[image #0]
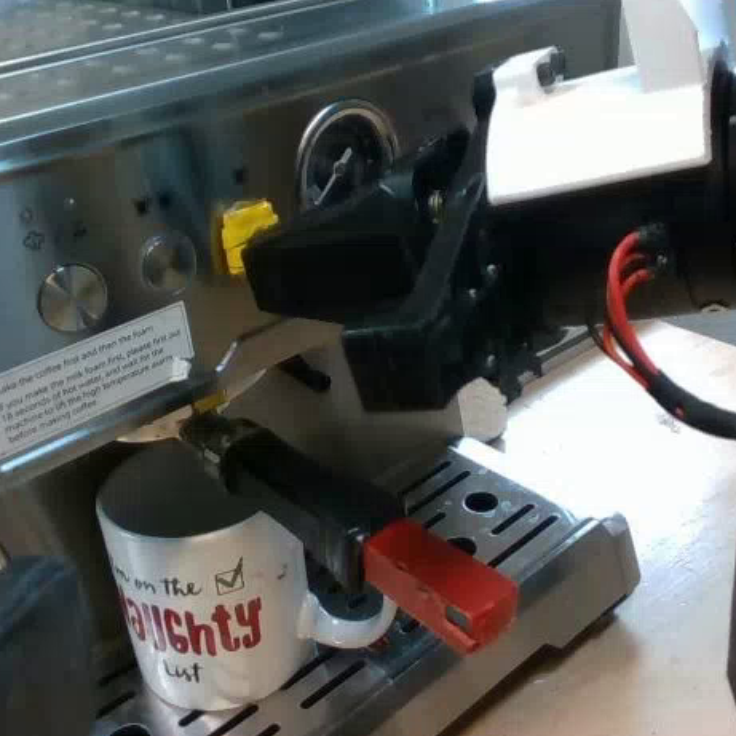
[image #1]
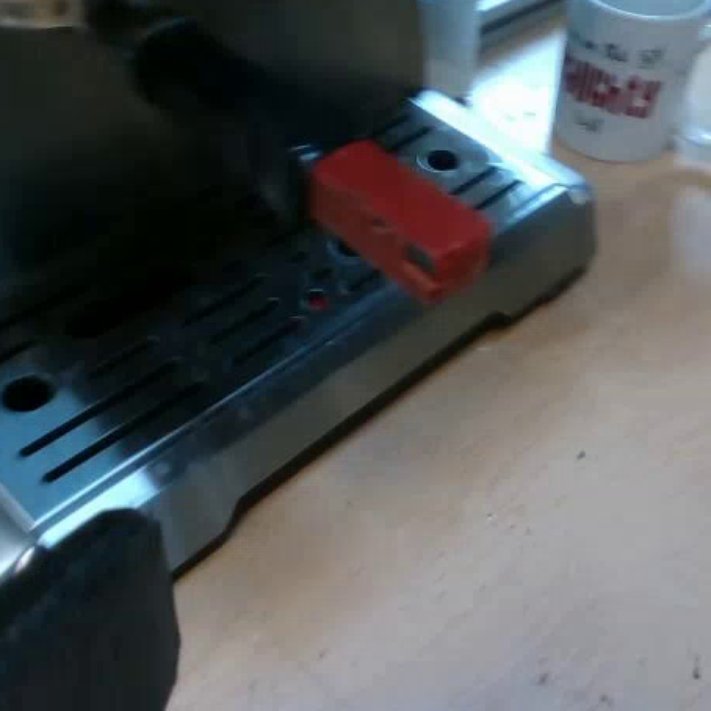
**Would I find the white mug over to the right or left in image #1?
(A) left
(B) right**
(B)

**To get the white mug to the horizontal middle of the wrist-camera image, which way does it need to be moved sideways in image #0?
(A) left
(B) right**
(B)

